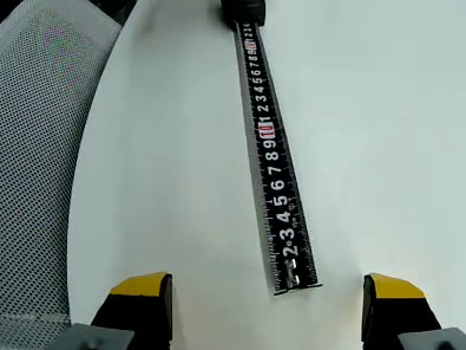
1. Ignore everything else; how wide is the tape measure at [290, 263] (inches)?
1.0
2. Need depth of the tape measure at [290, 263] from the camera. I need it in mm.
129
